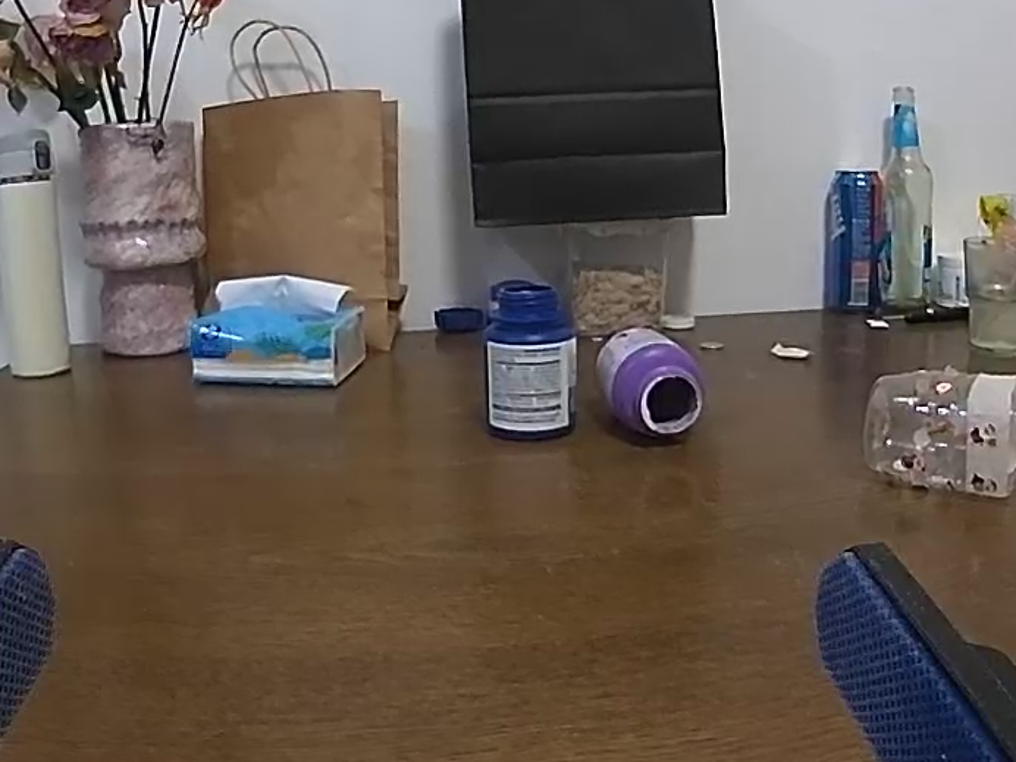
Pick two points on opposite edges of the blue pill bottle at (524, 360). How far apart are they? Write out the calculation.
True size ~ 5.9 cm
Edges: (486, 360), (576, 360)
Apparent size = 576 - 486 = 90 px
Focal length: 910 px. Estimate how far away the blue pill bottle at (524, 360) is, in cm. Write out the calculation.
Depth = focal length * true size / apparent size = 910 * 5.9 / 90 = 59.7 cm
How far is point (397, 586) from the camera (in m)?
0.399
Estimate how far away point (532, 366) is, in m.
0.587
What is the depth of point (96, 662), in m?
0.328
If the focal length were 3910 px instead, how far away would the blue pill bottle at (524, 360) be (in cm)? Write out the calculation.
Depth = focal length * true size / apparent size = 3910 * 5.9 / 90 = 256.3 cm
